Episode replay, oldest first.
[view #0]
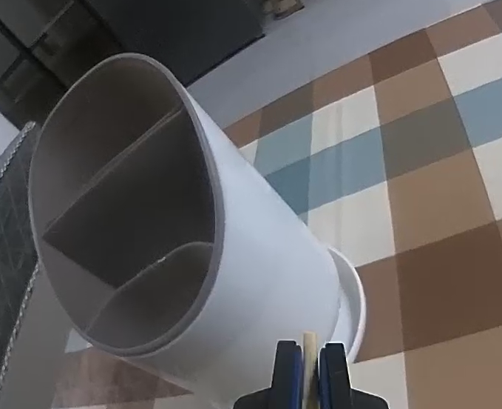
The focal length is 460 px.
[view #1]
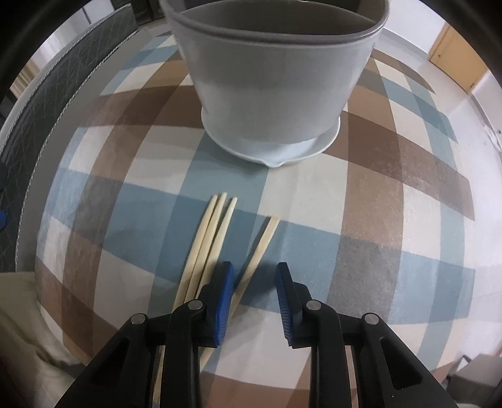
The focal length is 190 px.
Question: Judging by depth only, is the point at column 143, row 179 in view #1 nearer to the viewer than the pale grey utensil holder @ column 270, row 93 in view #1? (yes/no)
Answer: no

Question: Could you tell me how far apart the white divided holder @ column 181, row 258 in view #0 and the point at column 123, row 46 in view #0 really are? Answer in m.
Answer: 1.90 meters

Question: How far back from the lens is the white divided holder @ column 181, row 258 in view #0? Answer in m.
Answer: 0.18 meters

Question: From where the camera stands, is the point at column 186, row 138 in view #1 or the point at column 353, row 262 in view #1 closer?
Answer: the point at column 353, row 262 in view #1

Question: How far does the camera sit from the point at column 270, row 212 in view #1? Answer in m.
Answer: 0.14 meters

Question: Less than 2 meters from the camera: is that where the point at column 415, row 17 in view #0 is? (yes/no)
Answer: yes

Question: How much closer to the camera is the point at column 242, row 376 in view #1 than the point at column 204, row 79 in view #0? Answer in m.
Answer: 1.70 meters

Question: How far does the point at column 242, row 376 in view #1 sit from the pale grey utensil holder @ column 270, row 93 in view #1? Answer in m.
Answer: 0.18 meters

